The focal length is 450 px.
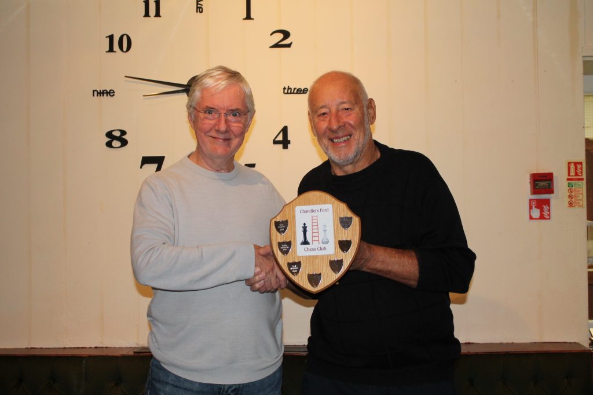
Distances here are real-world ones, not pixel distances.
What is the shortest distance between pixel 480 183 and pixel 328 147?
1.30 m

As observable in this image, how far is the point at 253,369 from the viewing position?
155 cm

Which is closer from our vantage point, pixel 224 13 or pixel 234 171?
pixel 234 171

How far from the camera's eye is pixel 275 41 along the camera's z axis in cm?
266

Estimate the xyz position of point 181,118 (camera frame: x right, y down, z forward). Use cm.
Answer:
(-68, -47, 268)

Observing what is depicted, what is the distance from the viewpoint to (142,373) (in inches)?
95.7

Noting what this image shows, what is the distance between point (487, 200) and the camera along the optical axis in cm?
263

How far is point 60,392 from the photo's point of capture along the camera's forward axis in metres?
2.42

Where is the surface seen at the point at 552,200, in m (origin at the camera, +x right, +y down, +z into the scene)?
(1.47, 0.02, 2.62)

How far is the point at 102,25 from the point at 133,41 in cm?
21

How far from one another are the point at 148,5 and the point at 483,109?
2050mm

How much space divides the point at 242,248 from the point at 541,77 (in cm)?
214

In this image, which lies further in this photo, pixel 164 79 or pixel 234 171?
pixel 164 79

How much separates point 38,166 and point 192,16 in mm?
1272

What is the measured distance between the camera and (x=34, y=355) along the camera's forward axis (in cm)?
246

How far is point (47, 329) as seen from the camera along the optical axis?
267 cm

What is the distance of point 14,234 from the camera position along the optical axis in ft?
8.81

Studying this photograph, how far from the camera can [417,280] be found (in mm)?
1531

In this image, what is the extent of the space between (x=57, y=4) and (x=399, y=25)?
2025 mm

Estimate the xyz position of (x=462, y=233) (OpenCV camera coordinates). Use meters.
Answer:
(0.59, 0.13, 1.61)

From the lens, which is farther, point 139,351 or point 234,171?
point 139,351
